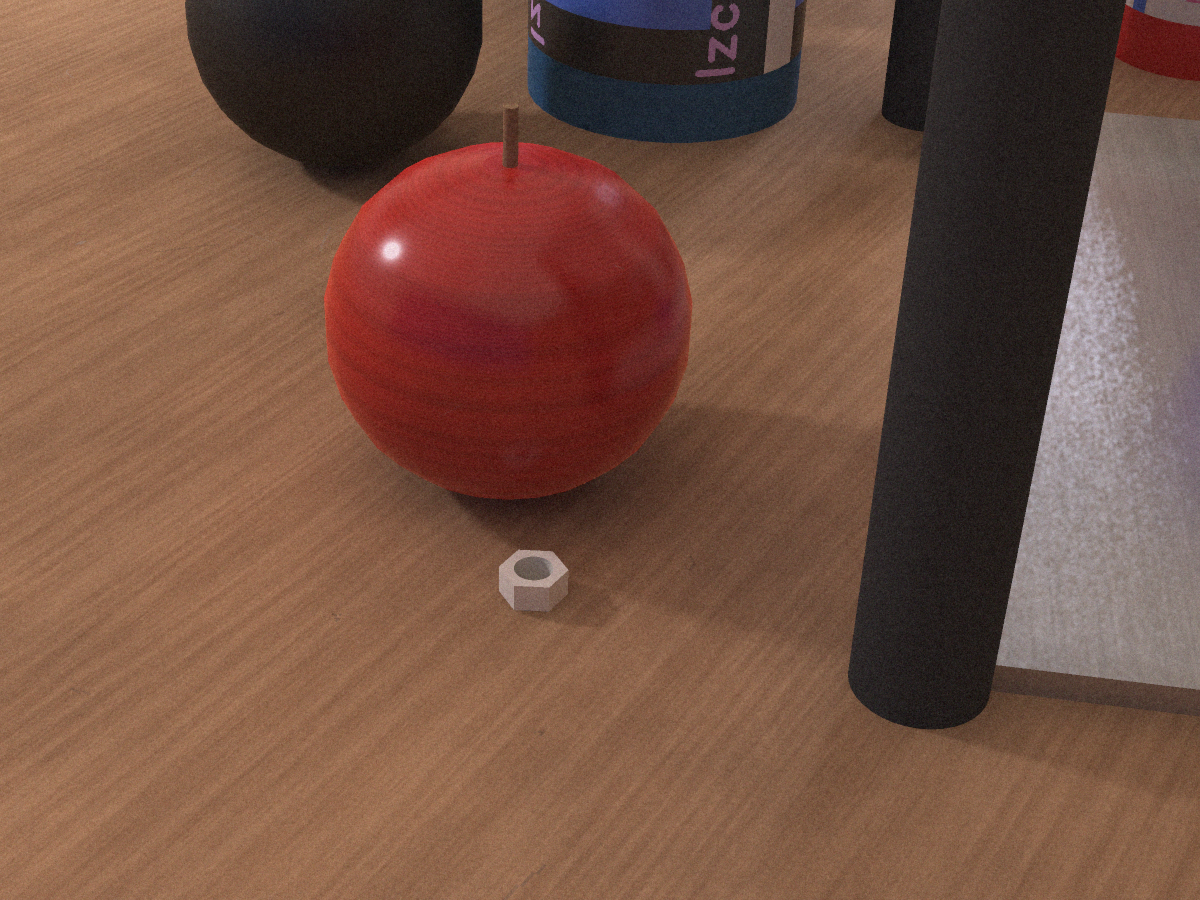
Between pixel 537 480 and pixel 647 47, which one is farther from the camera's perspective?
pixel 647 47

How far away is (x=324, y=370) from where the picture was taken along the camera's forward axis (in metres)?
0.352

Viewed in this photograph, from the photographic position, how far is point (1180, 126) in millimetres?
454

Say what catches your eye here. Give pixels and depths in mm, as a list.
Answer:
- nut (533,580): 291 mm

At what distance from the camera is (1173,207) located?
1.362 feet

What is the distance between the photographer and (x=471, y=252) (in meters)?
0.284

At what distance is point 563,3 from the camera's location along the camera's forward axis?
440 mm

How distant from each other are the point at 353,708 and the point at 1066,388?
0.153 meters

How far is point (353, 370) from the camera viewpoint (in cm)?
29.6

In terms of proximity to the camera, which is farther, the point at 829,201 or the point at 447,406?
the point at 829,201

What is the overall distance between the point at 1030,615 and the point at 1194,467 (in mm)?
58

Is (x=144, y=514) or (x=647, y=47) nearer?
(x=144, y=514)

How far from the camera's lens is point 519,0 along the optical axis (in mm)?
529

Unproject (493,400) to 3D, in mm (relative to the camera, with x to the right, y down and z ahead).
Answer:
(-16, -8, 285)

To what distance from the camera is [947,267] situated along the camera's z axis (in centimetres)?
23.4

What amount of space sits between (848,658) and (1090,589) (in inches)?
1.65

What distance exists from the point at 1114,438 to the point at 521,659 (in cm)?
12.1

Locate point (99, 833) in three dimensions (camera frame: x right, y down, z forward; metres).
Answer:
(-0.068, 0.052, 0.249)
